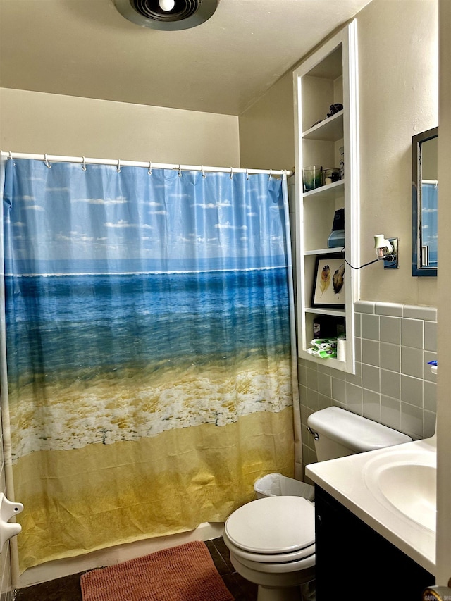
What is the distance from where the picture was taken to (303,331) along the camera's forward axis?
217 centimetres

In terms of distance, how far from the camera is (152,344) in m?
2.01

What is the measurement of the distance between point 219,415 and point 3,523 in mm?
1064

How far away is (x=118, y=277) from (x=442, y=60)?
1.61 metres

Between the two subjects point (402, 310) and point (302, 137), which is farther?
point (302, 137)

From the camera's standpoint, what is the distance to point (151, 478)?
6.70ft

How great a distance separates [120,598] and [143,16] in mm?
2390

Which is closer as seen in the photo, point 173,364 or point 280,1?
point 280,1

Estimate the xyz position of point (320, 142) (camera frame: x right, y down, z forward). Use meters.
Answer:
(0.47, -0.78, 2.09)

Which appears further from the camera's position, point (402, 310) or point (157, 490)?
point (157, 490)

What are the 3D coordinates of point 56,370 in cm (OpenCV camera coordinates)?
(-75, 31, 187)

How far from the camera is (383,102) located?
160cm

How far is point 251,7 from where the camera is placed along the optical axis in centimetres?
165

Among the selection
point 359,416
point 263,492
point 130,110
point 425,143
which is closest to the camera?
point 425,143

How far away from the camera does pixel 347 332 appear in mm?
1834

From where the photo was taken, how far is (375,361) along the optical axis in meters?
1.69

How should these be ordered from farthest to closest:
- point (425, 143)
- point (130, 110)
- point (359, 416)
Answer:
point (130, 110), point (359, 416), point (425, 143)

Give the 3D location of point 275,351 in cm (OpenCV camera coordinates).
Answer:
(27, 27, 225)

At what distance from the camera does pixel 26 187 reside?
70.7 inches

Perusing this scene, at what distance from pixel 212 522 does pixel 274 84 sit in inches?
94.0

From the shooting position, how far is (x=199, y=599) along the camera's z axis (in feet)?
5.90

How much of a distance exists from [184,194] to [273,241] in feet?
1.72

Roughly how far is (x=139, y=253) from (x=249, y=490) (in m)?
1.37
